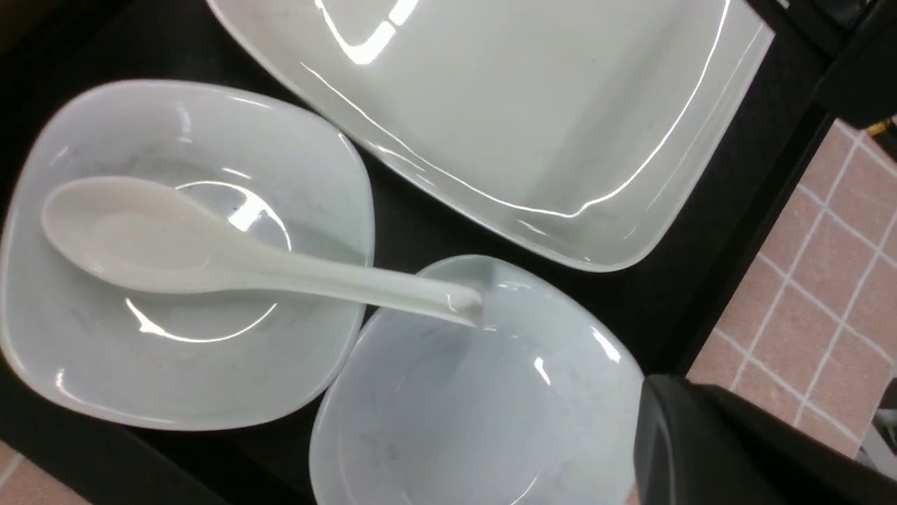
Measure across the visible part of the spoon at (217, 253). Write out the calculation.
Actual size ≈ 16.0 cm
Edge pixels: (42, 210), (478, 319)
Apparent size = √((478 − 42)² + (319 − 210)²) = 449 px
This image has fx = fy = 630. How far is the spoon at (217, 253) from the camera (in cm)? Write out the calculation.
Distance from the camera = focal length × actual size ÷ apparent size = 630 × 16.0 ÷ 449 = 22.4 cm
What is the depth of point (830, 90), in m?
0.22
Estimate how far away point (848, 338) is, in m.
0.33
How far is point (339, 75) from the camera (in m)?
0.28
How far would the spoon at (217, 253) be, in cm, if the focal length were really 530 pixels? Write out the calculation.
Distance from the camera = focal length × actual size ÷ apparent size = 530 × 16.0 ÷ 449 = 18.9 cm
